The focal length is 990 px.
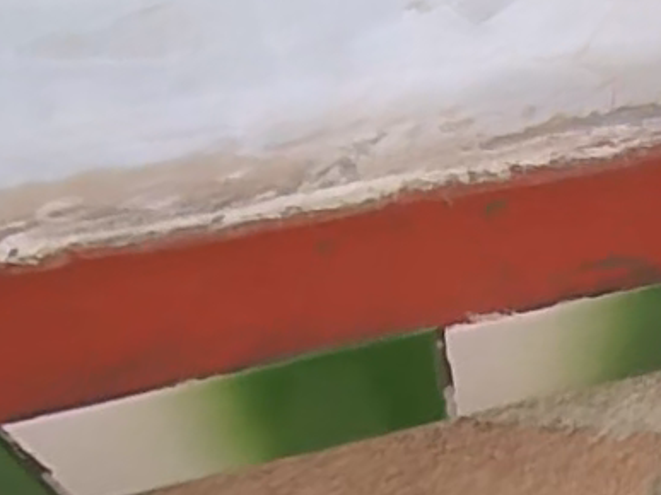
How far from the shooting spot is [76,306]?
0.383 metres

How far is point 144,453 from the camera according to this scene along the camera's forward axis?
39.8 centimetres

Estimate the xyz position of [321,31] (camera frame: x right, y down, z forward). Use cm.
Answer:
(-0.2, -7.0, 32.3)

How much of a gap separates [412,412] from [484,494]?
0.859 feet

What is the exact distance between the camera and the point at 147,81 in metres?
0.332

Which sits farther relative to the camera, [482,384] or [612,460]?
[612,460]

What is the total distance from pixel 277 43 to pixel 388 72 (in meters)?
0.041

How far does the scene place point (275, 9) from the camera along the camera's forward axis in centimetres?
31.3

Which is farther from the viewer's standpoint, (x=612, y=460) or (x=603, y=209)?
(x=612, y=460)

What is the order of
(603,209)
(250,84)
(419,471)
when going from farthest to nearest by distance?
(419,471)
(603,209)
(250,84)

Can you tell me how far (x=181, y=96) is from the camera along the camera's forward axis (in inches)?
13.38

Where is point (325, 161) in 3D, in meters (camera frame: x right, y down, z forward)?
(0.000, -0.033, 0.378)

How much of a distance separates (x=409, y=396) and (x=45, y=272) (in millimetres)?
144

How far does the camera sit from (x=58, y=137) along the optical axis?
0.351m

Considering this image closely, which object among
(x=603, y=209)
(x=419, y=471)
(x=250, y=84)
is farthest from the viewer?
(x=419, y=471)

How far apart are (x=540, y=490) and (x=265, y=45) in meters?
0.433

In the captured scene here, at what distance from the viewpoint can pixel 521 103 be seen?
1.188 ft

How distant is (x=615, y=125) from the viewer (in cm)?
37.6

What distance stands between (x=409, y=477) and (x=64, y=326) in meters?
0.287

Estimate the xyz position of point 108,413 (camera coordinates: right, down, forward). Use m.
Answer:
(-0.075, 0.058, 0.366)

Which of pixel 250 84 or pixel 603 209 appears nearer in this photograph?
pixel 250 84

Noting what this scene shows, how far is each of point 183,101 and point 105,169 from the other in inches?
1.79

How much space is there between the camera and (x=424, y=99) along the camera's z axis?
356 mm
